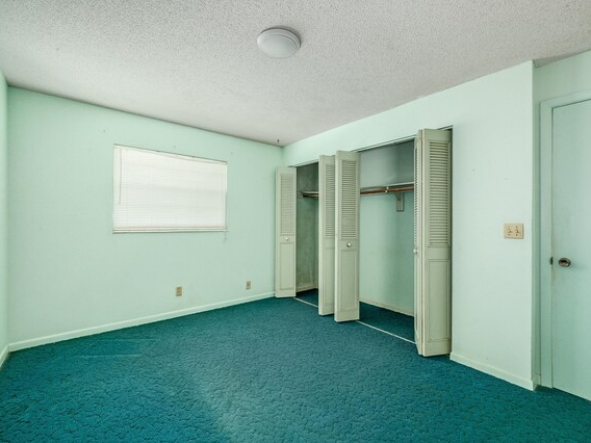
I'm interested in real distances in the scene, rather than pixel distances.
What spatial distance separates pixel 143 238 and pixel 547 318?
4010 mm

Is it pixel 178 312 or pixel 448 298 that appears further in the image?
pixel 178 312

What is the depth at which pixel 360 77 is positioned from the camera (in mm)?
2562

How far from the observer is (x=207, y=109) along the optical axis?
331 centimetres

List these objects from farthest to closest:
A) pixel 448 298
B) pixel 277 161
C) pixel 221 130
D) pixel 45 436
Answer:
pixel 277 161 > pixel 221 130 > pixel 448 298 > pixel 45 436

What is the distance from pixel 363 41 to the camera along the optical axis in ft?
6.68

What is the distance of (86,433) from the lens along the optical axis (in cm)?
174

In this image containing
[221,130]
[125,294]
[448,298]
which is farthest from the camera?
[221,130]

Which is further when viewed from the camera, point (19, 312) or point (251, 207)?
point (251, 207)

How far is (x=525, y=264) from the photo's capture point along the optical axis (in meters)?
2.26

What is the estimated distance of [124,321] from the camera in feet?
11.1

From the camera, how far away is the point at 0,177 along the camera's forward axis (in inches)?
98.8

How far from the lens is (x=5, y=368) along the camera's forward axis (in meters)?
2.46

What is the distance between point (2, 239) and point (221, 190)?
2.29m

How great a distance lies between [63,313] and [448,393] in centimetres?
360

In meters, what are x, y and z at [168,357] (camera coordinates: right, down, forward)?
(-1.16, 1.24, 2.70)

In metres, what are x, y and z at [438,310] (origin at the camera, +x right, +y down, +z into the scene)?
(1.33, 0.82, 2.73)

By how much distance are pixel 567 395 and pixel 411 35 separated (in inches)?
110

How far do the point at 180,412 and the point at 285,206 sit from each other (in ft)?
10.4

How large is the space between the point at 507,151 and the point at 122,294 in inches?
160

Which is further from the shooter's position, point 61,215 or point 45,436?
point 61,215

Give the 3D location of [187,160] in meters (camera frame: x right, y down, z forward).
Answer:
(-1.43, -0.81, 3.92)

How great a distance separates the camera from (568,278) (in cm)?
221
